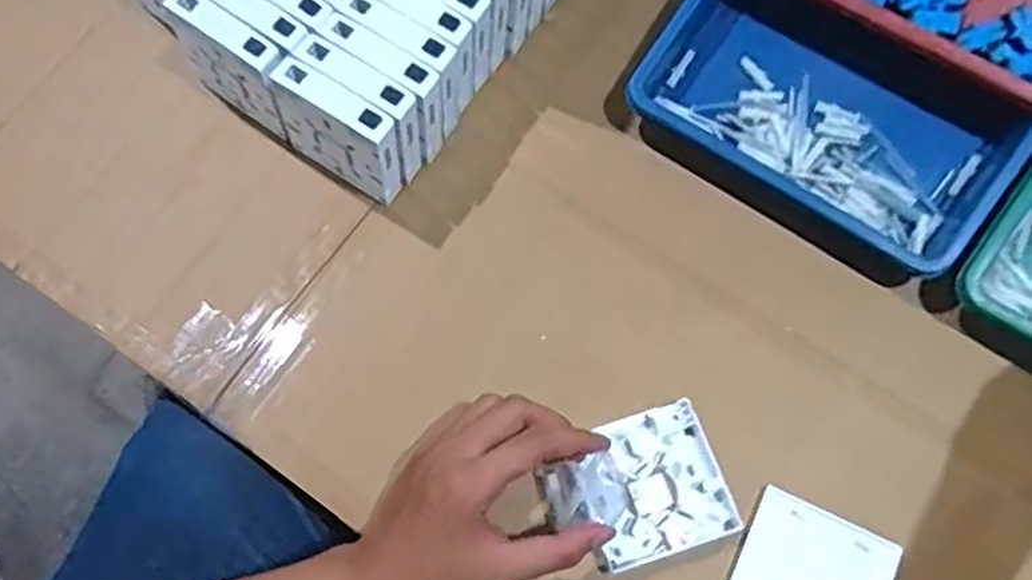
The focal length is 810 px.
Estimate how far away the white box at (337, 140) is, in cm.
54.3
